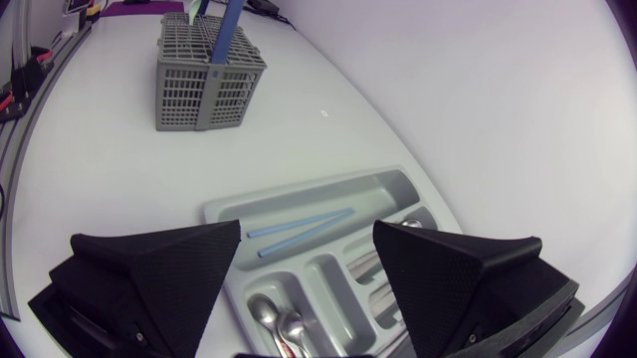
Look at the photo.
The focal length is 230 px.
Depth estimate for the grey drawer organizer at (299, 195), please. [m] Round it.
Roughly 0.28 m.
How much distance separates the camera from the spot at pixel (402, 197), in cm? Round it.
Roughly 40 cm.
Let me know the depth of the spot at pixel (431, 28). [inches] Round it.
Roughly 20 in.
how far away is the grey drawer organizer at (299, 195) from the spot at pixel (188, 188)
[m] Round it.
Roughly 0.14 m.
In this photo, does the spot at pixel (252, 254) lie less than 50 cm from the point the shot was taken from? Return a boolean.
True
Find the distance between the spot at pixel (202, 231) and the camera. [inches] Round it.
Roughly 3 in.
